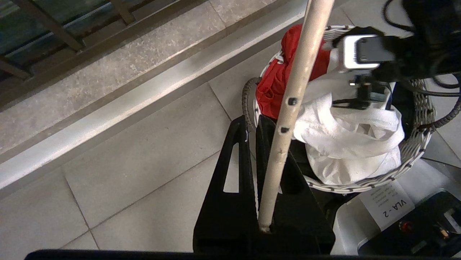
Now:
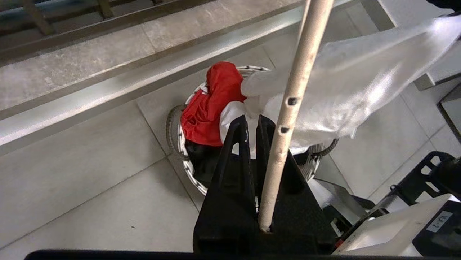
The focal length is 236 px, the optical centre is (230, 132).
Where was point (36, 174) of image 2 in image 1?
[131, 155]
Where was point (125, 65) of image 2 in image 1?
[197, 44]
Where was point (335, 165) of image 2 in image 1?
[445, 143]
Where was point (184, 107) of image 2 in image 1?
[259, 79]
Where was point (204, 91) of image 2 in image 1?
[280, 61]
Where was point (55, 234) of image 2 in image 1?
[149, 207]
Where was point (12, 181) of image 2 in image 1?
[114, 160]
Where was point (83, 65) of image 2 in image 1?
[160, 50]
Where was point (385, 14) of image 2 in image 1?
out of view
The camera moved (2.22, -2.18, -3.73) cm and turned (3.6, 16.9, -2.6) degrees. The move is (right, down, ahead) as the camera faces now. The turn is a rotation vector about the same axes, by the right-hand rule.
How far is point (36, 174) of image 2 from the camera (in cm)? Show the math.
Same point in image 1: (131, 155)
Lens distortion: small
Corrected for the turn = (131, 155) rotated by (-3.6, -16.9, 2.6) degrees = (31, 169)
Disparity in x = 31 - 36 = -5 px, too small to triangulate
Depth ≈ 71.2 cm
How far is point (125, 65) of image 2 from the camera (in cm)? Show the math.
Same point in image 1: (197, 44)
Lens distortion: small
Corrected for the turn = (197, 44) rotated by (-3.6, -16.9, 2.6) degrees = (127, 51)
Disparity in y = 51 - 65 = -14 px
Pixels from centre = 51 - 132 = -81 px
Depth = (focal length · move down - pixels from centre · move ahead) / disparity = (236 · (-2.18) - (-81) · (-3.73)) / (-14) = (-514.48 - 302.13) / (-14) = -816.61 / (-14) = 58.3 cm
